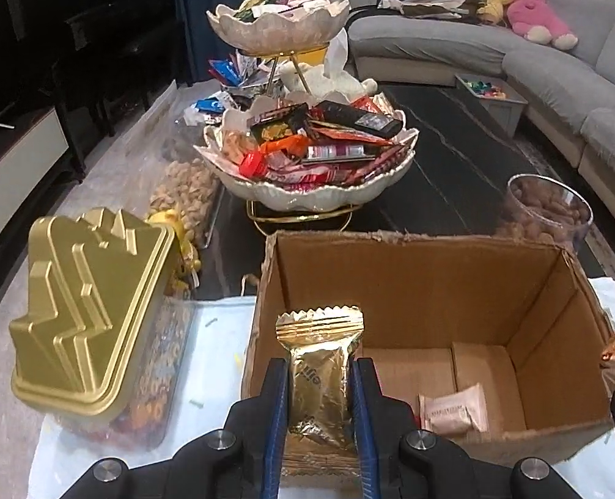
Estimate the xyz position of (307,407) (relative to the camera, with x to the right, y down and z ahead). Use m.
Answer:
(0.000, 0.047, 0.106)

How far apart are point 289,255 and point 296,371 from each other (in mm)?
166

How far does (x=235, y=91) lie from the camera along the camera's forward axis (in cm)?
76.3

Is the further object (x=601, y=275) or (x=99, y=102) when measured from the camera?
(x=99, y=102)

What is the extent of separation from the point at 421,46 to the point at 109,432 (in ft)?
5.947

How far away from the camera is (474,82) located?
1562 mm

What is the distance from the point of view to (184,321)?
375 mm

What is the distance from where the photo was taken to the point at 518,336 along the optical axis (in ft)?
1.038

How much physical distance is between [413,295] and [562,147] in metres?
1.311

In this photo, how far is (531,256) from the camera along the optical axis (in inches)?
9.98

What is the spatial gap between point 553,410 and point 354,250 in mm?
213

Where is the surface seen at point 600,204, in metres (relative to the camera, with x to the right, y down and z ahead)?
(1.121, -0.194, 1.122)

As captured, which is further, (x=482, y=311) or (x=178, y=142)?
(x=178, y=142)

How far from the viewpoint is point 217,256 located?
47.6cm

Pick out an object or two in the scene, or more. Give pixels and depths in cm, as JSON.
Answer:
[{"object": "gold-lidded container", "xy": [92, 317], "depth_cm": 25.2}, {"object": "cardboard box", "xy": [421, 347], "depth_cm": 34.7}]

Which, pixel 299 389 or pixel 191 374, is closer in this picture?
pixel 299 389

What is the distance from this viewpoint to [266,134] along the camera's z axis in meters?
0.513

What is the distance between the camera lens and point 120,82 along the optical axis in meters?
1.616
